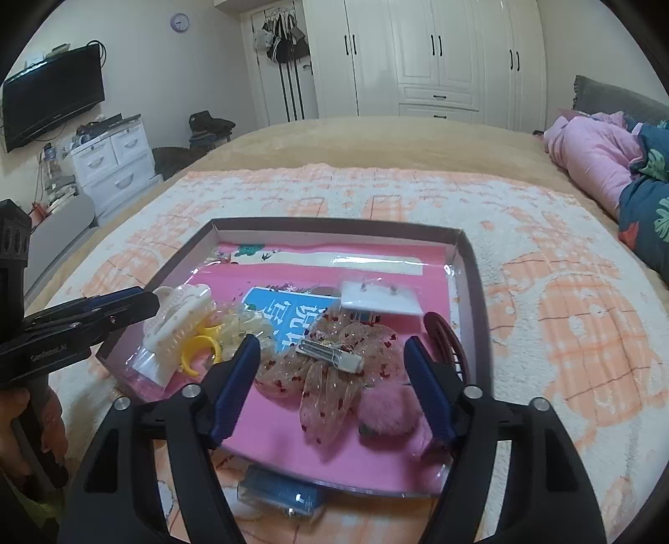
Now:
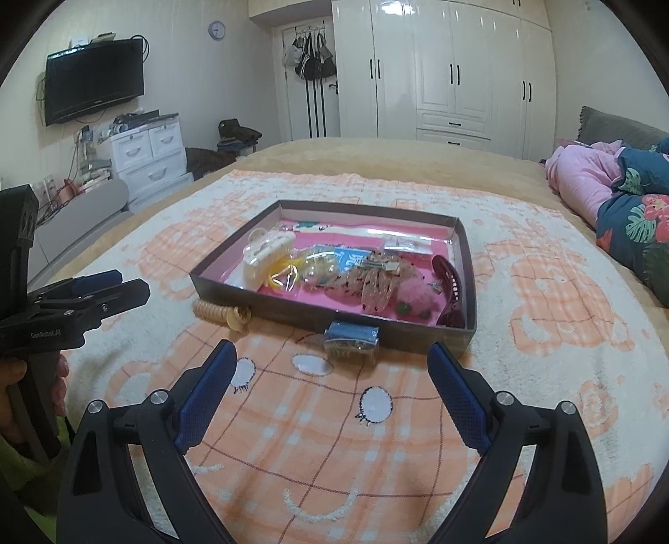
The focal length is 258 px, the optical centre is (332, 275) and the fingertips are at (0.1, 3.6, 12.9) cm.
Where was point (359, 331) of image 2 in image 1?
[289, 490]
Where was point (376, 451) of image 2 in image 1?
out of view
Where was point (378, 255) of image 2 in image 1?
[332, 323]
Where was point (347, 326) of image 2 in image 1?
[271, 478]
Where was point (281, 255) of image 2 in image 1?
[196, 322]
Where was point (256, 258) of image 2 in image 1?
[156, 340]
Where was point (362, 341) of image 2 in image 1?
[292, 508]
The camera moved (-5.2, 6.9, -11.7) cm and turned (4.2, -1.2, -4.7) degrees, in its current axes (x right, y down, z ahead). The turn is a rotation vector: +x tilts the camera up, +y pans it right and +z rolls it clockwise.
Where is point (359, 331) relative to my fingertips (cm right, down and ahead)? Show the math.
Match in image 1: (289, 490)
Lens distortion: too large to triangulate
Depth ≈ 20.3 cm
Right of the camera = (x − centre x) × depth ÷ focal length = (359 − 332) × 20.3 ÷ 258 = 2.1 cm
Down from the camera = (y − centre y) × depth ÷ focal length = (331 − 275) × 20.3 ÷ 258 = 4.4 cm
Offset = (right, down, depth) − fingertips = (2.1, 4.4, 20.3) − (0.1, 3.6, 12.9) = (2.0, 0.8, 7.4) cm
Is that point where the fingertips would close? no
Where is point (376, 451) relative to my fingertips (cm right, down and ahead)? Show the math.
Match in image 1: out of view, so can't triangulate
Depth ≈ 14.0 cm
Right of the camera ≈ 2.9 cm
Down from the camera ≈ 11.7 cm
Offset = (right, down, depth) − fingertips = (2.9, 11.7, 14.0) − (0.1, 3.6, 12.9) = (2.8, 8.1, 1.1) cm
Is that point where the fingertips would close? no
